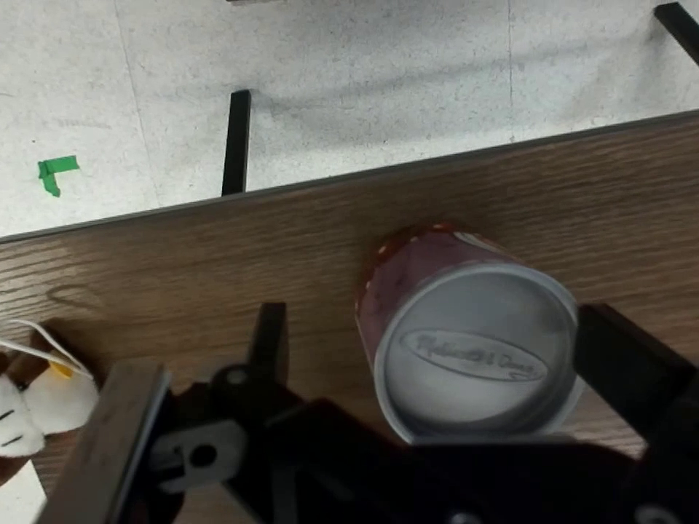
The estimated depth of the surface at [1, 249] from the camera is 23.0 cm.
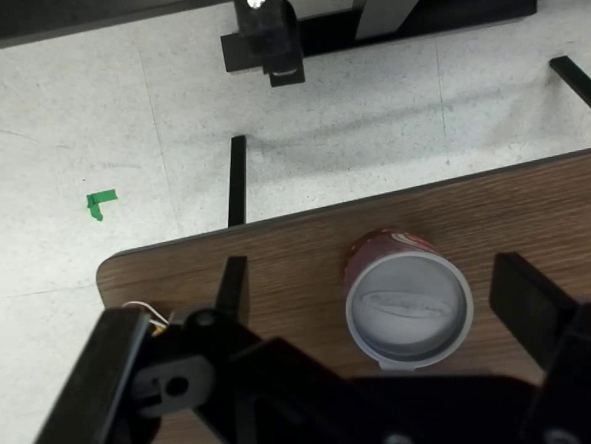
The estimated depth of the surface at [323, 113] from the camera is 104.6 cm.
